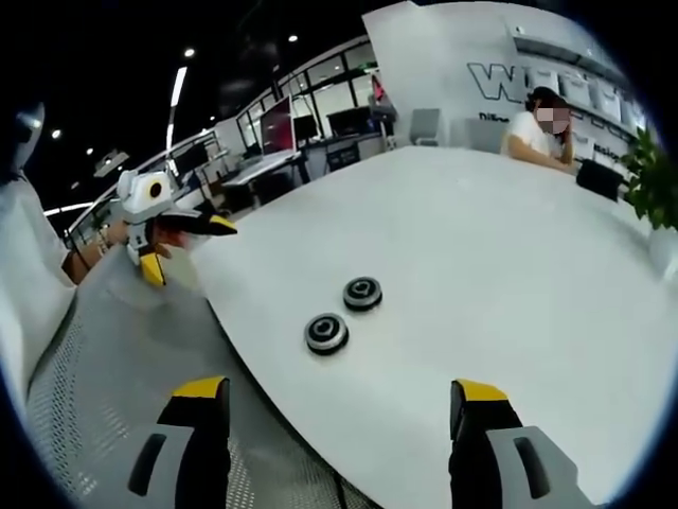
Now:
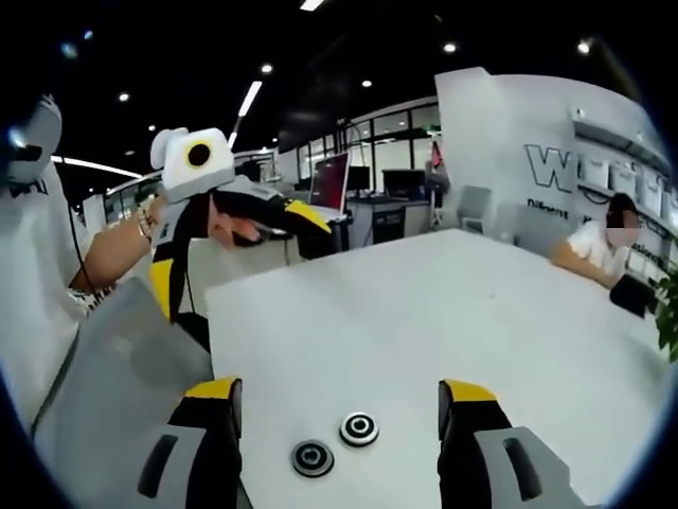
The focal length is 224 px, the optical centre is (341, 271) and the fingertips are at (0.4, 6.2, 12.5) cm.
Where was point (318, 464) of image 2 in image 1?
[332, 334]
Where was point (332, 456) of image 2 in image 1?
[344, 325]
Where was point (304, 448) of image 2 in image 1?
[316, 322]
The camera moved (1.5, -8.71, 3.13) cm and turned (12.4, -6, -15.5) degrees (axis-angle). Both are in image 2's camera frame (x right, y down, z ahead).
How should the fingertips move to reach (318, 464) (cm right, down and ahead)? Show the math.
In image 1: (332, 334)
Lens distortion: too large to triangulate
Estimated depth: about 15.6 cm
Right of the camera: about -2.1 cm
Down from the camera: about 18.6 cm
Offset = (right, down, depth) - fingertips = (-2.1, 18.6, 15.6) - (0.4, 6.2, 12.5) = (-2.5, 12.4, 3.1) cm
Between the fingers? no
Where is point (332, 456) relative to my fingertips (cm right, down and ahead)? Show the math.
In image 1: (344, 325)
Lens distortion: too large to triangulate
Estimated depth: about 16.9 cm
Right of the camera: about -0.9 cm
Down from the camera: about 18.6 cm
Offset = (right, down, depth) - fingertips = (-0.9, 18.6, 16.9) - (0.4, 6.2, 12.5) = (-1.3, 12.4, 4.4) cm
Between the fingers? no
